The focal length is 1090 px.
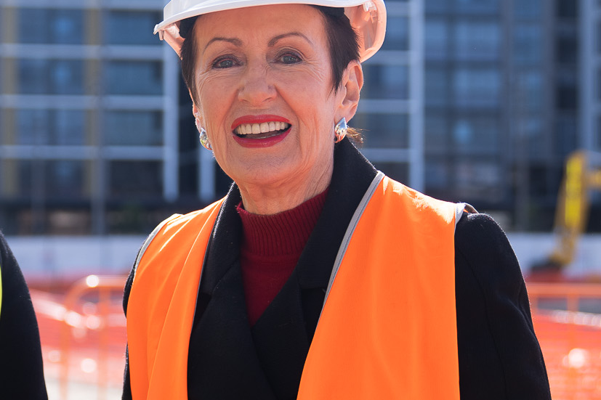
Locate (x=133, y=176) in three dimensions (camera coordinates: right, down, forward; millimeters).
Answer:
(-7936, -1111, 51376)

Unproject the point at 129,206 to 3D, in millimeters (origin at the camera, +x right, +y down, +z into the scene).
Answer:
(-7697, 287, 48708)

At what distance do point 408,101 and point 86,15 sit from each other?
15953 millimetres

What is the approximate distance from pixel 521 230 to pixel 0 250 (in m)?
54.9

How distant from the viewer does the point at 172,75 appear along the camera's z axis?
52.1m

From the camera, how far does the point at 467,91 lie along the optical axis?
6198cm

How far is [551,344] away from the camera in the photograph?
11.4 m

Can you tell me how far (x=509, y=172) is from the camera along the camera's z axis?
61294 mm

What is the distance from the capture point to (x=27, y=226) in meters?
48.9

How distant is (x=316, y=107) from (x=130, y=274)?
0.56 meters

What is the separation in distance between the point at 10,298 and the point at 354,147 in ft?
2.32

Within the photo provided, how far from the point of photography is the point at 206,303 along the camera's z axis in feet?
6.49

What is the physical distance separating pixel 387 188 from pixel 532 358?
1.28ft

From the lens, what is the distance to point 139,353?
203 cm

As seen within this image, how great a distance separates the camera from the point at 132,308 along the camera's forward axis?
6.85 feet

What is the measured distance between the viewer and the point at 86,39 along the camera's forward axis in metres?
51.6

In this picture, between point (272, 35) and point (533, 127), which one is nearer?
point (272, 35)

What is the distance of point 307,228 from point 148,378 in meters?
0.41

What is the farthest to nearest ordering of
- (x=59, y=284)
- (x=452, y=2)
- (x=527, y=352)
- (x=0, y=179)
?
(x=452, y=2), (x=0, y=179), (x=59, y=284), (x=527, y=352)

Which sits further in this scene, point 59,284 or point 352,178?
point 59,284

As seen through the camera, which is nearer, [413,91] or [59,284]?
[59,284]

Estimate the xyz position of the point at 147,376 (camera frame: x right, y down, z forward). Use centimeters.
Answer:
(-29, 33, 202)

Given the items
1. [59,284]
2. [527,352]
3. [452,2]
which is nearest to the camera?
[527,352]
